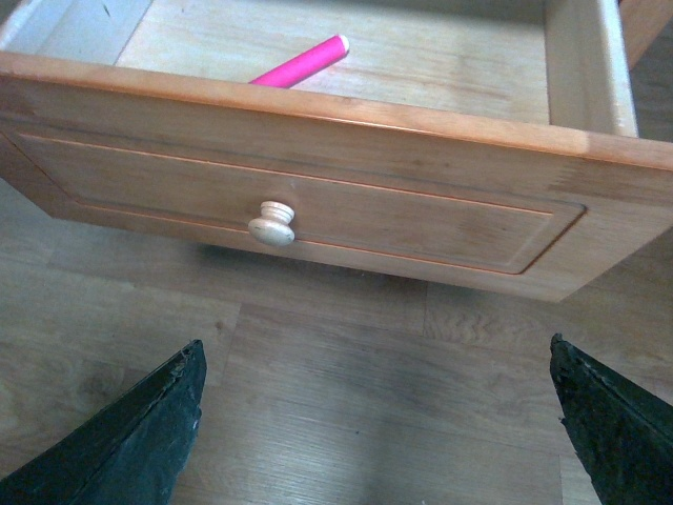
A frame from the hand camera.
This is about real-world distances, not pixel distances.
The segment joining the spot at pixel (48, 152) and the spot at pixel (372, 34) has a length of 0.254 meters.
Of the spot at pixel (14, 283) and the spot at pixel (372, 34), the lower depth value goes to the spot at pixel (372, 34).
Along the camera's viewing axis, the spot at pixel (183, 455) is 0.090 meters out.
